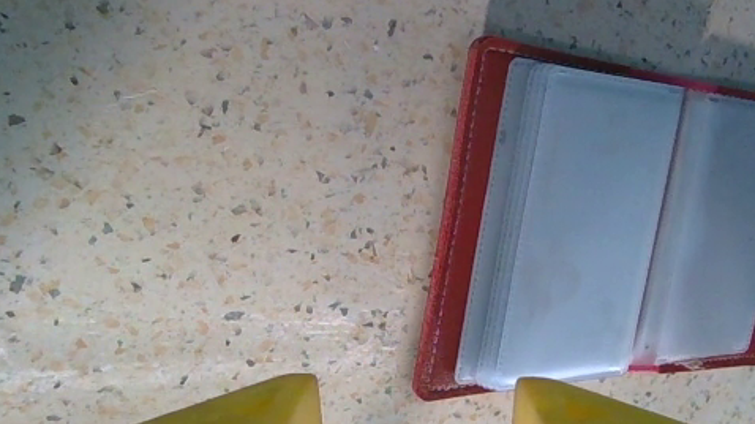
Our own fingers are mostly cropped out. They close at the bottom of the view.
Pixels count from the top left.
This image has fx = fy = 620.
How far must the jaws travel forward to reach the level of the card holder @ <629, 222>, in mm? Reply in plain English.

The gripper's remaining advance to be level with the card holder @ <629, 222> is 96 mm.

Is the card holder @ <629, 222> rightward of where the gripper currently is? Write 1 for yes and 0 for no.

1

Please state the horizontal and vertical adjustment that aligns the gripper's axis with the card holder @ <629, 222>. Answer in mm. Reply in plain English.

To line the gripper up with the card holder @ <629, 222> in its own frame, it should move 65 mm to the right and 24 mm down.

